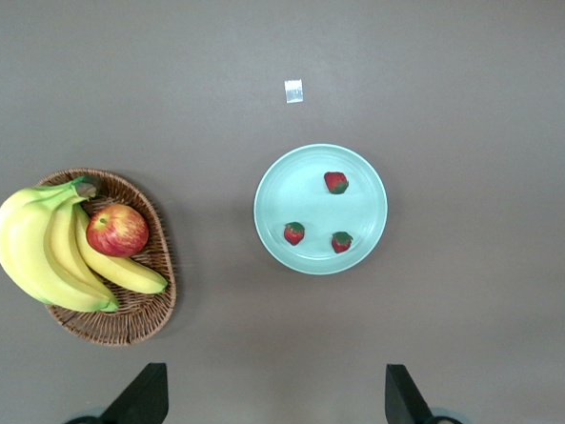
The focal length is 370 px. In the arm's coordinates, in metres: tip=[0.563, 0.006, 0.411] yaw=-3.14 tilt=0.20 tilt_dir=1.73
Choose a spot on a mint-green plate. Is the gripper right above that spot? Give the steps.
Mint-green plate: pixel (292, 194)
Where the gripper would land: (285, 196)
Error right in the picture ~ 0.012 m
Error up in the picture ~ 0.003 m
Picture right, in the arm's axes = (cos(yaw), sin(yaw)) = (cos(-3.14), sin(-3.14)) = (-1.000, -0.002)
Picture up, in the arm's axes = (-sin(yaw), cos(yaw)) = (0.002, -1.000)
Move = error right * picture right + error up * picture up = 0.012 * (-1.000, -0.002) + 0.003 * (0.002, -1.000) = (-0.012, -0.003) m
Target = tip + move = (0.563, 0.006) + (-0.012, -0.003) = (0.551, 0.003) m
Distance to move = sqrt((-0.012)**2 + (-0.003)**2) = 0.012 m
Lined up (within 0.02 m)? 0.012 < 0.02, so yes
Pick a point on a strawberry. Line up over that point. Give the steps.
Strawberry: pixel (337, 183)
Where the gripper would land: (285, 196)
Error right in the picture ~ 0.076 m
Error up in the picture ~ 0.023 m
Picture right, in the arm's axes = (cos(yaw), sin(yaw)) = (cos(-3.14), sin(-3.14)) = (-1.000, -0.002)
Picture up, in the arm's axes = (-sin(yaw), cos(yaw)) = (0.002, -1.000)
Move = error right * picture right + error up * picture up = 0.076 * (-1.000, -0.002) + 0.023 * (0.002, -1.000) = (-0.076, -0.023) m
Target = tip + move = (0.563, 0.006) + (-0.076, -0.023) = (0.487, -0.017) m
Distance to move = sqrt((-0.076)**2 + (-0.023)**2) = 0.079 m
Lined up before moving (within 0.02 m)? 0.079 >= 0.02, so no
